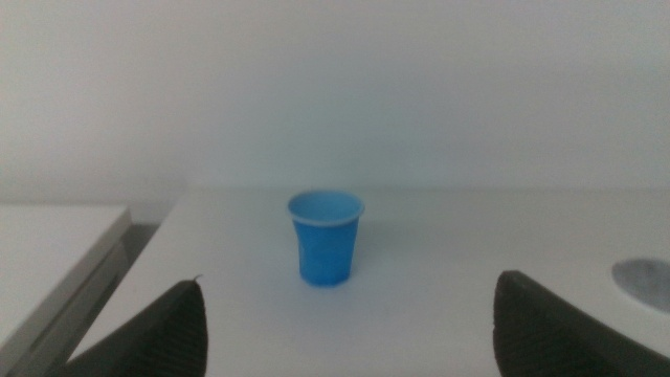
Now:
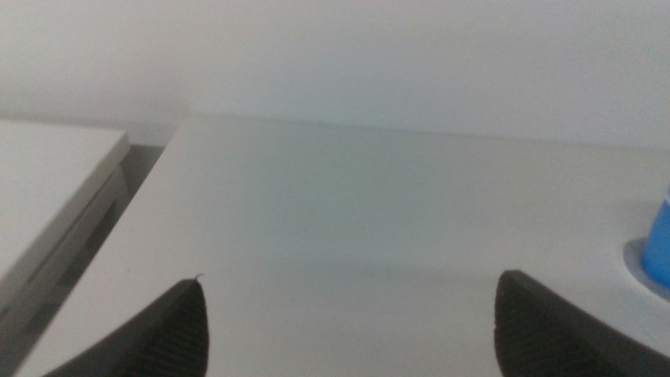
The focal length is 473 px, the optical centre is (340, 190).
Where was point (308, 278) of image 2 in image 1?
[308, 321]
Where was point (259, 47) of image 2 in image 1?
[252, 123]
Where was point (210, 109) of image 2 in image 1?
[208, 183]
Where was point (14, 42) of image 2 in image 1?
[23, 132]
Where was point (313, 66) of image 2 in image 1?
[303, 136]
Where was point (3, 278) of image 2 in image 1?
[8, 340]
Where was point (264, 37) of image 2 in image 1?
[257, 113]
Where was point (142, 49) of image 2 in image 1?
[145, 131]
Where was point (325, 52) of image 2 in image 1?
[313, 123]
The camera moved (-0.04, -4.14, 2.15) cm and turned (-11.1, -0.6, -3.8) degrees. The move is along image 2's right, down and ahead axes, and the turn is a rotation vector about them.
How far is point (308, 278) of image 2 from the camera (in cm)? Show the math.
Same point in image 1: (308, 321)
Lens distortion: small
With the camera's turn undone = (308, 321) rotated by (11.1, 0.6, 3.8) degrees = (309, 224)
Disparity in y = 224 - 278 = -54 px
Pixels from centre = 224 - 190 = 34 px
Depth = (focal length · move down - pixels from centre · move ahead) / disparity = (473 · (-4.14) - 34 · 2.15) / (-54) = (-1958.22 - 73.1) / (-54) = -2031.32 / (-54) = 37.6 cm
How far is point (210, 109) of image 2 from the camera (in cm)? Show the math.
Same point in image 1: (208, 183)
Lens distortion: small
With the camera's turn undone = (208, 183) rotated by (11.1, 0.6, 3.8) degrees = (214, 81)
Disparity in y = 81 - 109 = -28 px
Pixels from centre = 81 - 190 = -109 px
Depth = (focal length · move down - pixels from centre · move ahead) / disparity = (473 · (-4.14) - (-109) · 2.15) / (-28) = (-1958.22 - (-234.35)) / (-28) = -1723.87 / (-28) = 61.6 cm
